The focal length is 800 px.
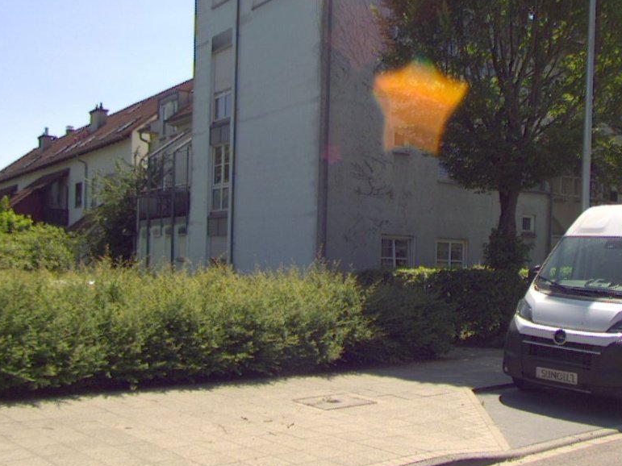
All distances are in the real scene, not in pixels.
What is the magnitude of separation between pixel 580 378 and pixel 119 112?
4606cm

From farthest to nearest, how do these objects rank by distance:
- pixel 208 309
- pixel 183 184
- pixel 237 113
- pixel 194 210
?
1. pixel 183 184
2. pixel 194 210
3. pixel 237 113
4. pixel 208 309

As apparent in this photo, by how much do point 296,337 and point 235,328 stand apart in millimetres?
968

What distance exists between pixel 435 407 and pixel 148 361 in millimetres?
3223

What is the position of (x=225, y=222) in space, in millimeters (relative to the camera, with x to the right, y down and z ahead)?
(-2620, -286, 24489)

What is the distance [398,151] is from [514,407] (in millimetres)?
13257

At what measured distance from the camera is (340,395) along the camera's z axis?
8.83 m

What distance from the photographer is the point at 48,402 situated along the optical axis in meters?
7.57

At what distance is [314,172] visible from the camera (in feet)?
66.6

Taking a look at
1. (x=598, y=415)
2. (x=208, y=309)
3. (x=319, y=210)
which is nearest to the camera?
(x=598, y=415)

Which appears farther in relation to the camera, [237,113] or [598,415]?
[237,113]

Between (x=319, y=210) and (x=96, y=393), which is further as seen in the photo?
(x=319, y=210)

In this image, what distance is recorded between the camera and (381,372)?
10.6 metres

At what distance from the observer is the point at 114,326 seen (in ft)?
28.9

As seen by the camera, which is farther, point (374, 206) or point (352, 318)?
point (374, 206)

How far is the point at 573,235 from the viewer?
35.0ft

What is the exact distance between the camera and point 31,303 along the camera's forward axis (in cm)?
839

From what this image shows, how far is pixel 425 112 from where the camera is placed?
615 inches

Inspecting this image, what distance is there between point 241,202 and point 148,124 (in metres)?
12.9

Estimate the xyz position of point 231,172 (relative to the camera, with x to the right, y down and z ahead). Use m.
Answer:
(-2.40, -1.72, 24.13)

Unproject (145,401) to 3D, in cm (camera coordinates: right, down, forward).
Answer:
(-165, 162, 789)

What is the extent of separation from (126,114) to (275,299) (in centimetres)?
3757

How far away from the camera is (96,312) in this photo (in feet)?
30.0
